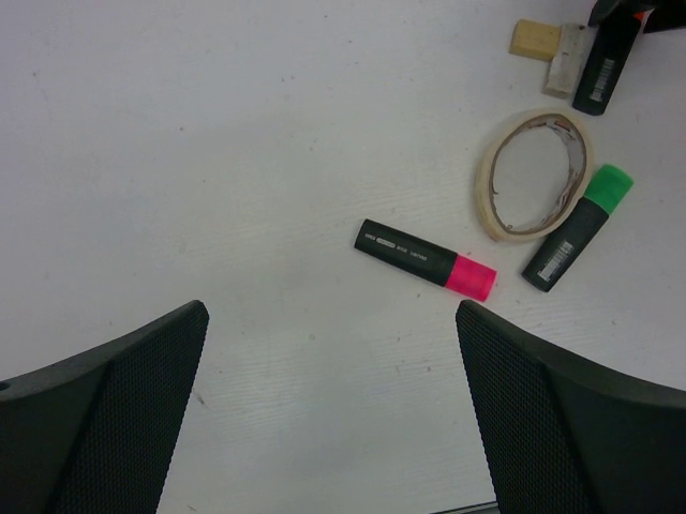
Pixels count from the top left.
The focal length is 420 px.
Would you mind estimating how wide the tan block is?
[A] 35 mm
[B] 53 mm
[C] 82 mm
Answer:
A
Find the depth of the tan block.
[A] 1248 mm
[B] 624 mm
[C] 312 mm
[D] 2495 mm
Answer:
C
